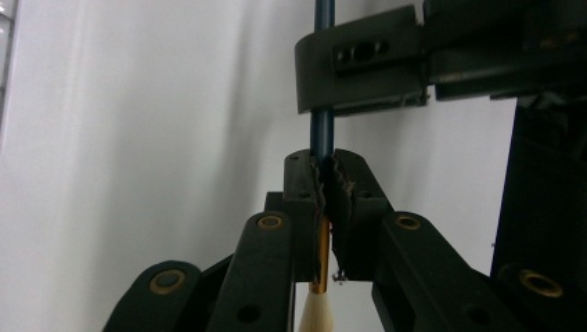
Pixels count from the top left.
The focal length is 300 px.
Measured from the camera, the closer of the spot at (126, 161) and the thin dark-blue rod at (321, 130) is the thin dark-blue rod at (321, 130).
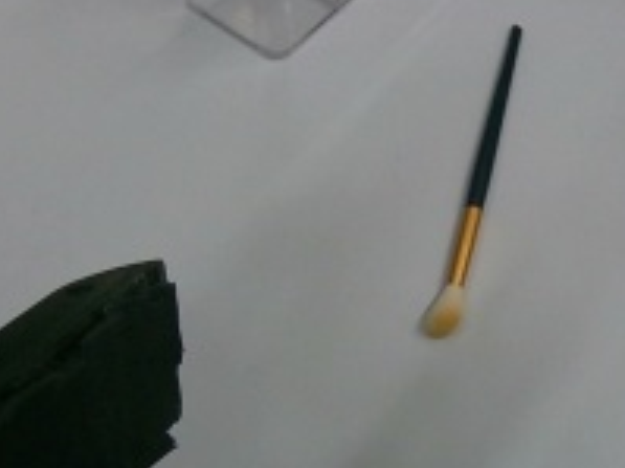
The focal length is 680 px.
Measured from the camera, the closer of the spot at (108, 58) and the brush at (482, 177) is the brush at (482, 177).
